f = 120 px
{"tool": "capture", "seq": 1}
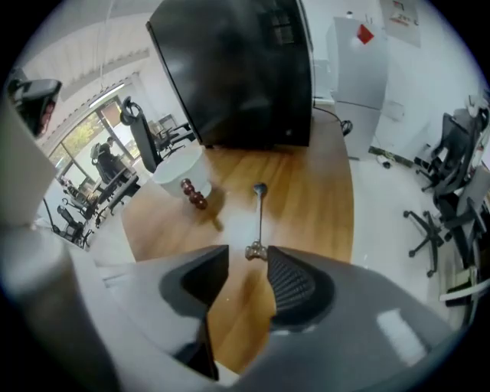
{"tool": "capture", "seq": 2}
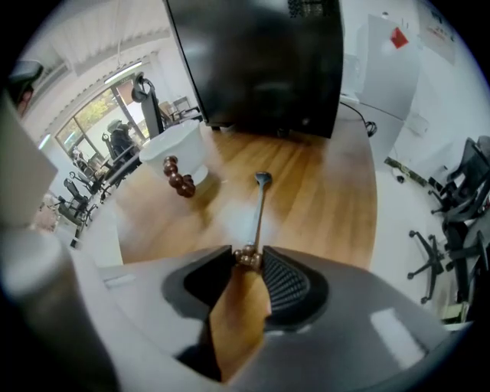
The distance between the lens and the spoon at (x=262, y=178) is 6.5 inches.
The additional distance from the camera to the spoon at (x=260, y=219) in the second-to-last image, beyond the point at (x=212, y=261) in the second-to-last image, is 3.4 inches.
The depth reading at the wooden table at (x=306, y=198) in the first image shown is 6.7 inches.
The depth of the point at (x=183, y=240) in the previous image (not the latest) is 6.8 inches.
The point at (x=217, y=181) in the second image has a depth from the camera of 7.6 inches.
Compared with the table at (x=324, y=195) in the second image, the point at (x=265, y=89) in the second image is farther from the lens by 1.2 inches.
